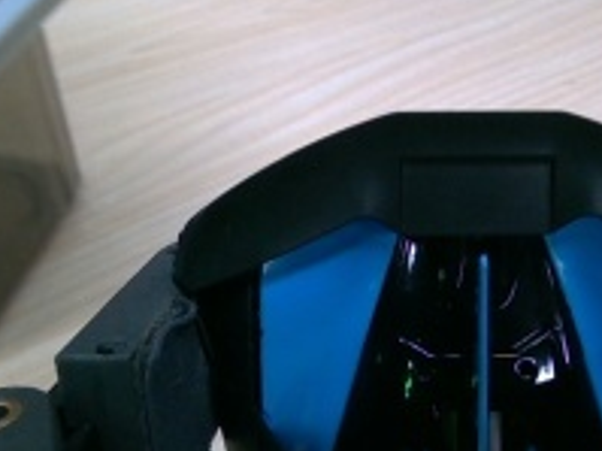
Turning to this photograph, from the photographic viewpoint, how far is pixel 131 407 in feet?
0.232

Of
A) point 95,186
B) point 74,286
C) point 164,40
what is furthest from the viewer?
point 164,40

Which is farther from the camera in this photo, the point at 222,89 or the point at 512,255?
the point at 222,89

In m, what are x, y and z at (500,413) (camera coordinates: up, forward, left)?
(-0.022, 0.075, -0.024)

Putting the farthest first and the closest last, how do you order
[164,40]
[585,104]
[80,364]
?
[164,40] → [585,104] → [80,364]

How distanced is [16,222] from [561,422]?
20.1cm

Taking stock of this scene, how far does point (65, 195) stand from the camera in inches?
10.18

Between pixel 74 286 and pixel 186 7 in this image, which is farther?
pixel 186 7

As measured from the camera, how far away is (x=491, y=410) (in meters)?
0.075

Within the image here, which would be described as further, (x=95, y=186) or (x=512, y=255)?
(x=95, y=186)

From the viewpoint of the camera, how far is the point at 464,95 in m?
0.303

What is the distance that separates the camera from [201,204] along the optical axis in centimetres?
26.2

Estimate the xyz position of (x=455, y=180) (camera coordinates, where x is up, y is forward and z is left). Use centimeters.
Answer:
(0.5, 7.2, -1.7)

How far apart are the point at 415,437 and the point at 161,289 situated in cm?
3.6

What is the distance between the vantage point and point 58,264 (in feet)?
0.802

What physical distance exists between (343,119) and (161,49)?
0.337 ft

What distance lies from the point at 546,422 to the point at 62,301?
19.3cm

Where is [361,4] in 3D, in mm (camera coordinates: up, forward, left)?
(120, 361, -34)

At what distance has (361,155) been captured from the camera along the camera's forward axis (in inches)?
2.93

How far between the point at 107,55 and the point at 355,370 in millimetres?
290

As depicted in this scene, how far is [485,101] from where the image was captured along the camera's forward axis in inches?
11.78

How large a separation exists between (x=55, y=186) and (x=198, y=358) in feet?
0.612

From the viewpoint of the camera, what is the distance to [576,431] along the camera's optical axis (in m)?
0.073
